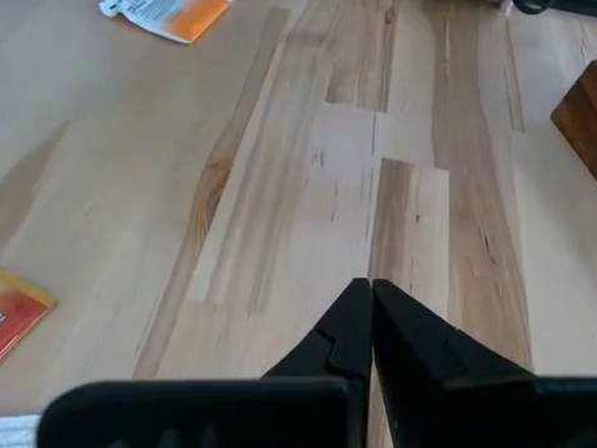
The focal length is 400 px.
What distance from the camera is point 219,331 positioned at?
0.195m

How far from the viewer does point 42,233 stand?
0.219 meters

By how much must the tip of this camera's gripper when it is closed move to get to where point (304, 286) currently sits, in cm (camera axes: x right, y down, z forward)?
(-1.8, 1.3, 9.9)

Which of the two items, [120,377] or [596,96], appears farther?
[596,96]

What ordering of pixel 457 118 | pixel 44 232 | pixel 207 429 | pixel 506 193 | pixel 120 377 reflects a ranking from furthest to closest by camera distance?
pixel 457 118, pixel 506 193, pixel 44 232, pixel 120 377, pixel 207 429

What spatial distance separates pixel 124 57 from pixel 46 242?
14.4cm

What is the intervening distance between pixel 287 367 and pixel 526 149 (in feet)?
0.868

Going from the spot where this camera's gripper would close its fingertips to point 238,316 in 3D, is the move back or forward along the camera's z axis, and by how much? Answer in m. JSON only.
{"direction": "forward", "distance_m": 0.091}

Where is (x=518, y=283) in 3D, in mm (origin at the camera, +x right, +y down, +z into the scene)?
(121, 33, 211)

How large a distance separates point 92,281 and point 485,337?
0.645 ft

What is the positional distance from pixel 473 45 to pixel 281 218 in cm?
22.7

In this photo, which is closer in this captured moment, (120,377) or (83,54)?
(120,377)

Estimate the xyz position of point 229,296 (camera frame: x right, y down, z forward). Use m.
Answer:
(-0.033, 0.036, 0.203)

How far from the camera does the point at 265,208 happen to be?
23.1 cm

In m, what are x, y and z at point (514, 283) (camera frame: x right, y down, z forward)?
(0.119, 0.033, 0.211)

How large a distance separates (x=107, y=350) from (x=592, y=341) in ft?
0.783

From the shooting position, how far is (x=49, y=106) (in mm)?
264

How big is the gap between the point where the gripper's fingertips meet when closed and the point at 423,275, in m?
0.114

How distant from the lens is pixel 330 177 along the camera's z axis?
0.243m

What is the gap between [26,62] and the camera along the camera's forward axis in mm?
283

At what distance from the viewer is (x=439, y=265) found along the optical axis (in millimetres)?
215

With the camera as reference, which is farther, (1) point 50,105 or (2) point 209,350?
(1) point 50,105

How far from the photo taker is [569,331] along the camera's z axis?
19.7 centimetres

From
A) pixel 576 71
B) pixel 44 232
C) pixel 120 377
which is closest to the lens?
pixel 120 377

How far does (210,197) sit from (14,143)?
11.9 cm

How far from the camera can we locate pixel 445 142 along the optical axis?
0.261 meters

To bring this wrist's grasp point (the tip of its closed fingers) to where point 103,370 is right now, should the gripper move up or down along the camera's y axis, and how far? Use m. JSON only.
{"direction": "down", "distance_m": 0.045}
